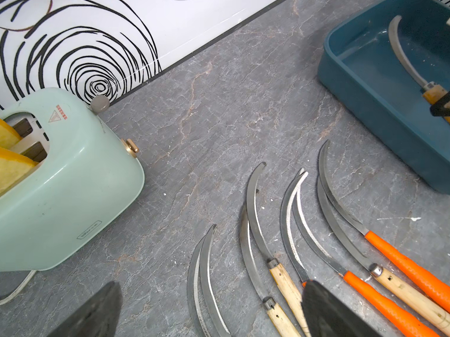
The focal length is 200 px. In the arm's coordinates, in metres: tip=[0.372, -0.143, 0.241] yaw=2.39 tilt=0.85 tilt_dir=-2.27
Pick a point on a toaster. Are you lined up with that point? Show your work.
Toaster: pixel (52, 197)
Where the gripper would land if lowered straight down: (221, 268)
Gap right in the image ≈ -0.182 m
Gap up in the image ≈ 0.073 m
Image right, in the arm's axes = (cos(yaw), sin(yaw)) = (cos(2.39), sin(2.39)) = (-0.731, 0.683)
Image up, in the arm's axes = (-sin(yaw), cos(yaw)) = (-0.683, -0.731)
Move = gap right × image right + gap up × image up = -0.182 × (-0.731, 0.683) + 0.073 × (-0.683, -0.731) = (0.083, -0.178) m
Goal = tip + move = (0.372, -0.143) + (0.083, -0.178) = (0.455, -0.321) m
Length of the move = √(0.083² + (-0.178)²) = 0.196 m
Lined up (within 0.02 m)? 0.196 ≥ 0.02, so no
